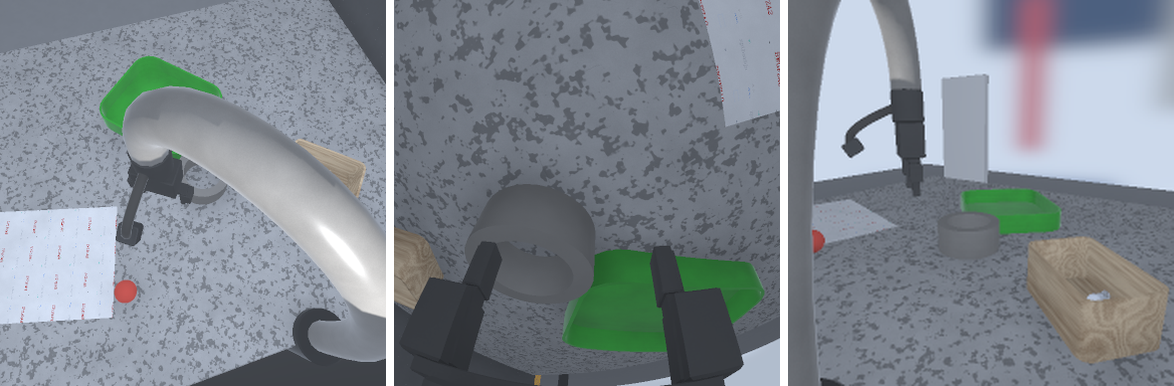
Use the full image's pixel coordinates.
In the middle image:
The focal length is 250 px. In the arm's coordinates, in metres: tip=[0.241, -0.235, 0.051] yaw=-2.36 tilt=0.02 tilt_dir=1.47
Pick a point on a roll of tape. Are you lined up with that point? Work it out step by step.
Roll of tape: at (544, 228)
Spot straight below the gripper: (586, 148)
Offset right in the picture ≈ -0.027 m
Offset up in the picture ≈ -0.037 m
Picture right, in the arm's axes = (cos(yaw), sin(yaw)) = (cos(-2.36), sin(-2.36)) = (-0.710, -0.704)
Picture up, in the arm's axes = (-sin(yaw), cos(yaw)) = (0.704, -0.710)
Move = offset right × picture right + offset up × picture up = -0.027 × (-0.710, -0.704) + (-0.037) × (0.704, -0.710) = (-0.007, 0.045) m
New position = tip + move = (0.241, -0.235) + (-0.007, 0.045) = (0.234, -0.190) m
Length of the move = √((-0.007)² + 0.045²) = 0.046 m
Lined up (within 0.02 m)? 0.046 ≥ 0.02, so no
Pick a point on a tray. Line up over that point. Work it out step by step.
Tray: at (636, 306)
Spot straight below the gripper: (586, 148)
Offset right in the picture ≈ 0.059 m
Offset up in the picture ≈ -0.225 m
Picture right, in the arm's axes = (cos(yaw), sin(yaw)) = (cos(-2.36), sin(-2.36)) = (-0.710, -0.704)
Picture up, in the arm's axes = (-sin(yaw), cos(yaw)) = (0.704, -0.710)
Move = offset right × picture right + offset up × picture up = 0.059 × (-0.710, -0.704) + (-0.225) × (0.704, -0.710) = (-0.200, 0.118) m
New position = tip + move = (0.241, -0.235) + (-0.200, 0.118) = (0.041, -0.117) m
Length of the move = √((-0.200)² + 0.118²) = 0.232 m
Lined up before moving (within 0.02 m)? 0.232 ≥ 0.02, so no
